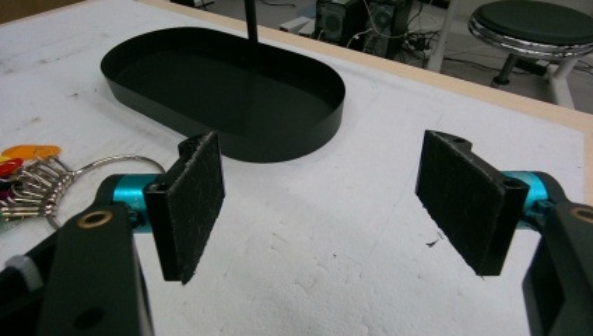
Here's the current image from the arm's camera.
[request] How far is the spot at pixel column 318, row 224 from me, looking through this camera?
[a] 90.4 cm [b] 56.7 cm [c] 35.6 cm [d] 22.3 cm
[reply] [d] 22.3 cm
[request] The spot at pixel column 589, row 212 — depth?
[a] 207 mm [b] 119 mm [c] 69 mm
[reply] [c] 69 mm
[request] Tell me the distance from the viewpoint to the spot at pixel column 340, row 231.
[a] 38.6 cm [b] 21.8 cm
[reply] [b] 21.8 cm
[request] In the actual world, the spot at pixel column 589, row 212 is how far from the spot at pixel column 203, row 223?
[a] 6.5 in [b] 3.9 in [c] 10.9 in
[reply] [b] 3.9 in
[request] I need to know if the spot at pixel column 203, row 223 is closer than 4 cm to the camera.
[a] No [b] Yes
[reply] [a] No
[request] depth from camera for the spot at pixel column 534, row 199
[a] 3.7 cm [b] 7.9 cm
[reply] [b] 7.9 cm
